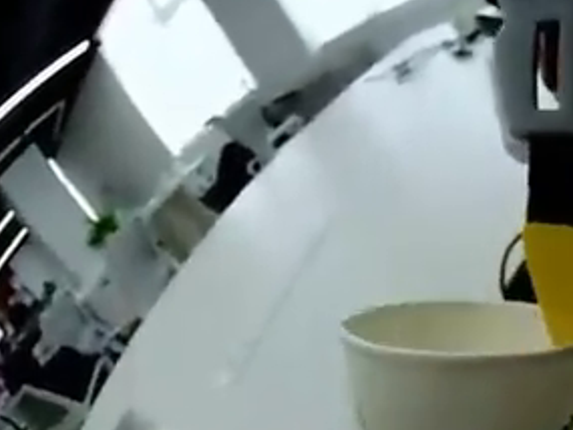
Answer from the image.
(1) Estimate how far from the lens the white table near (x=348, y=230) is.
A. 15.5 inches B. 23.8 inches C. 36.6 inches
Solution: B.
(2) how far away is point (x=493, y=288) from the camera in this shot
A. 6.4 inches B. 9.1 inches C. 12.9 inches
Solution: C.
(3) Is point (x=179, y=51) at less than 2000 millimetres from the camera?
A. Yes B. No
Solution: B.
